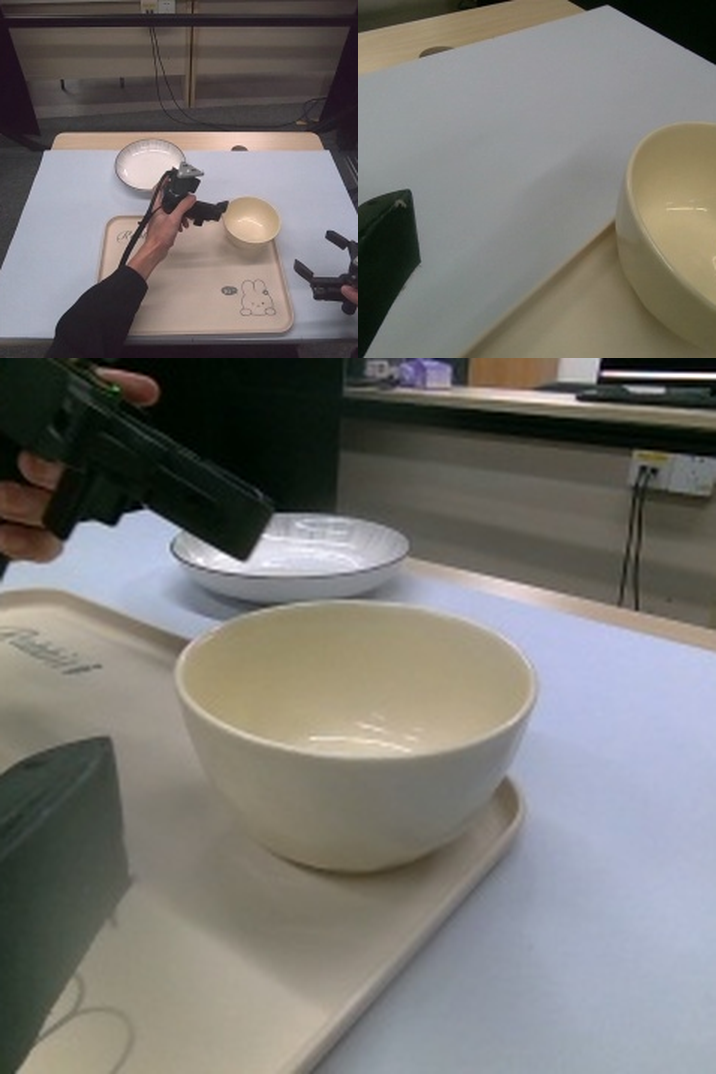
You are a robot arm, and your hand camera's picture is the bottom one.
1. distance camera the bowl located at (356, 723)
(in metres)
0.294
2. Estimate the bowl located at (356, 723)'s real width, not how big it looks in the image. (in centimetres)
10.2
